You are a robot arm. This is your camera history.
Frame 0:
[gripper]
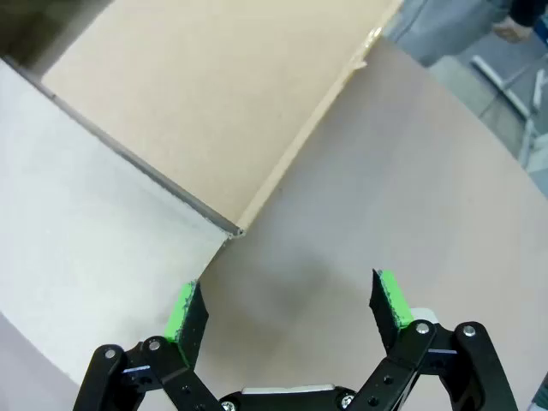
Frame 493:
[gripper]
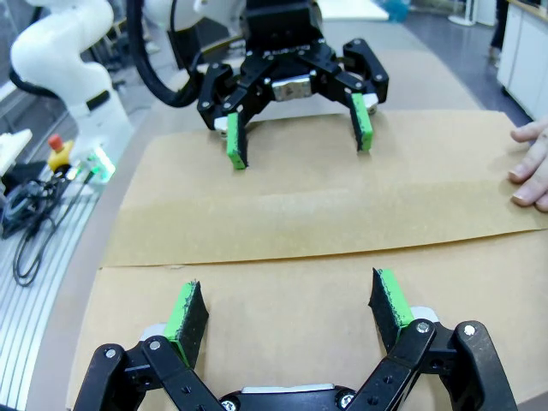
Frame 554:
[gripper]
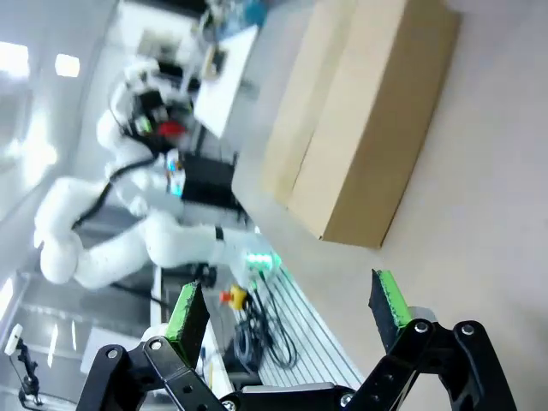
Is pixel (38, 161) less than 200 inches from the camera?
yes

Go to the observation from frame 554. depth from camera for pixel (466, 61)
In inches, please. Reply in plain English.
Roughly 12.2 inches.

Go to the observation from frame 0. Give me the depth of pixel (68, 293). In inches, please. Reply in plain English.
Its depth is about 5.2 inches.

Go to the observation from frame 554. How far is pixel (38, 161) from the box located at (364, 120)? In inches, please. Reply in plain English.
Estimated: 165.2 inches.

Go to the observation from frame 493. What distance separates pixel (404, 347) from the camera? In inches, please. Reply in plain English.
Estimated at 3.2 inches.

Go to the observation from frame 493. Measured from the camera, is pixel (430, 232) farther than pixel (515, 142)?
no

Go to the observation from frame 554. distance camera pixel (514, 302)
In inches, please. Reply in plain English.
It's about 9.0 inches away.

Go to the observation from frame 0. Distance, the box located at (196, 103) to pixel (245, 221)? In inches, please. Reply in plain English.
About 2.3 inches.

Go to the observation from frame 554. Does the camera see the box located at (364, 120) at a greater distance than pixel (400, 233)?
no

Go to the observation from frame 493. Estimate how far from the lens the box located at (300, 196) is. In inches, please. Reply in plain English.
That's 7.7 inches.

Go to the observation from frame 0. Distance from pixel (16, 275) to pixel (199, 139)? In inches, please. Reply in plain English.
Close to 5.1 inches.

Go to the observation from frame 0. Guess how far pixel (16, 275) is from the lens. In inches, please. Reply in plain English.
It's 5.0 inches away.

